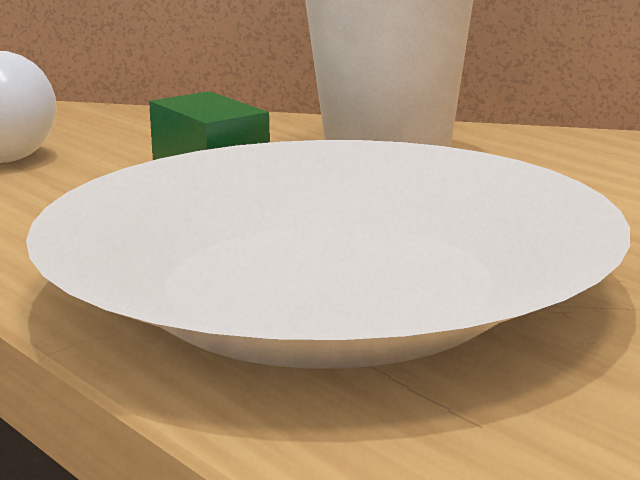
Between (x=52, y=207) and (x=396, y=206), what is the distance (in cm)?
10.9

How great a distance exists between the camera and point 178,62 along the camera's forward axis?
1.786 feet

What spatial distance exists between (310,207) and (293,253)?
0.106 feet

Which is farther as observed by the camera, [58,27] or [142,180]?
[58,27]

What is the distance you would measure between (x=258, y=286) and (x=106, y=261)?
1.67 inches

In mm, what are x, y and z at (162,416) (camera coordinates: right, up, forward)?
(-36, -40, 272)

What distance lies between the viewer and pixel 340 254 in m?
0.357

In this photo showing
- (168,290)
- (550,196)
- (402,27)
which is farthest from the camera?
(402,27)

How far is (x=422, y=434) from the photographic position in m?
0.262

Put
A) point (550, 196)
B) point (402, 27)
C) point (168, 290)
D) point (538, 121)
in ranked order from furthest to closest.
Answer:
point (538, 121) → point (402, 27) → point (550, 196) → point (168, 290)

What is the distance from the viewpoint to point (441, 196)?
381 mm

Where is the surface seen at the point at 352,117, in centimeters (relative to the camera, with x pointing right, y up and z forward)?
(1.2, 4.4, 43.2)

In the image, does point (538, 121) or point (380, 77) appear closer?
point (380, 77)

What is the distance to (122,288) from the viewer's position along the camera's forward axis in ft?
1.041

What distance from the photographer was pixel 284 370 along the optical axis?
0.293 metres

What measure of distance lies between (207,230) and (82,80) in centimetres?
21.6

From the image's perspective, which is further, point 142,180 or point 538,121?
point 538,121

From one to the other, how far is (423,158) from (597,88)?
0.138m

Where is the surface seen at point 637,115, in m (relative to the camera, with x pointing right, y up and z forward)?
(0.132, 0.052, 0.499)

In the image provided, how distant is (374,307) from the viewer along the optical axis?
0.319 meters

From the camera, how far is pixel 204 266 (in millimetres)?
349

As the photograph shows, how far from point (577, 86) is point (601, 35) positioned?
23mm

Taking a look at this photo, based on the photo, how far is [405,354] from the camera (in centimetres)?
28.9
